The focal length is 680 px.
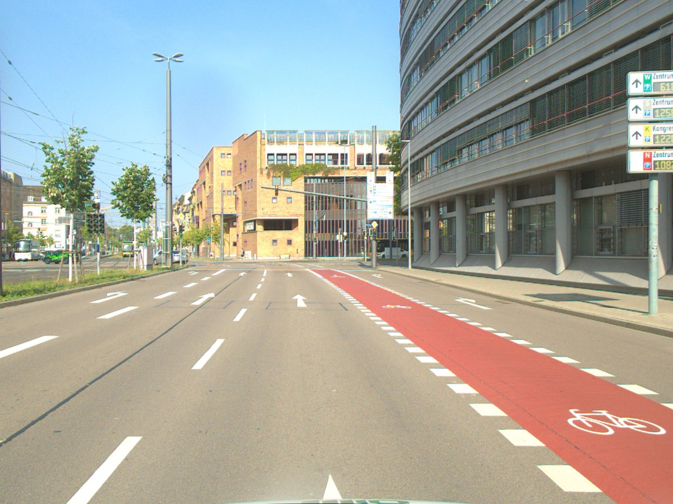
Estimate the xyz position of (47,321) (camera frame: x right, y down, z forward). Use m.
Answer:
(-5.82, 1.34, 13.57)

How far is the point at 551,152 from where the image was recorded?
2677cm

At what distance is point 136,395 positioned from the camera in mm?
7075

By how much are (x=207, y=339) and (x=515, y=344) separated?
512 cm

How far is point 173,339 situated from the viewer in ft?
37.2

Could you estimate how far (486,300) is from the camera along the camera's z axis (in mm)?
21591

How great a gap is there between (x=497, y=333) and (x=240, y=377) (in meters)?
6.37

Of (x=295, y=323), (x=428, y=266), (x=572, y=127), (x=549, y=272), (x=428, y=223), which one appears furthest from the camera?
(x=428, y=223)

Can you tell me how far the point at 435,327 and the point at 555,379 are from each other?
5.49m

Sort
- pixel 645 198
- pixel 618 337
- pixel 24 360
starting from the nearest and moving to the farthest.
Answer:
1. pixel 24 360
2. pixel 618 337
3. pixel 645 198

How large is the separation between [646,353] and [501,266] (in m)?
22.8

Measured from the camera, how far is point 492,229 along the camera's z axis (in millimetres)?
36249

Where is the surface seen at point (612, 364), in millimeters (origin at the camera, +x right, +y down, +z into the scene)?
(3789, 1472, 9442)

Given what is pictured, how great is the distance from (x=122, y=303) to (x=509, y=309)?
1050 cm

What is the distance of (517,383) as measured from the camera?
25.8 ft

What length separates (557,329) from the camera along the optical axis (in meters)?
13.7

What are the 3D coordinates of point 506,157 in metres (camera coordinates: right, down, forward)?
(7.62, -4.04, 30.68)

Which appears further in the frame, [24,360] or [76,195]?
[76,195]

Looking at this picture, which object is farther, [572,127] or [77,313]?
[572,127]

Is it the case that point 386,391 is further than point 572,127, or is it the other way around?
point 572,127

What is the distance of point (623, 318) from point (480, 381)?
27.7ft

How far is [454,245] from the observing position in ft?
140

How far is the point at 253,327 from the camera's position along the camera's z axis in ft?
43.5
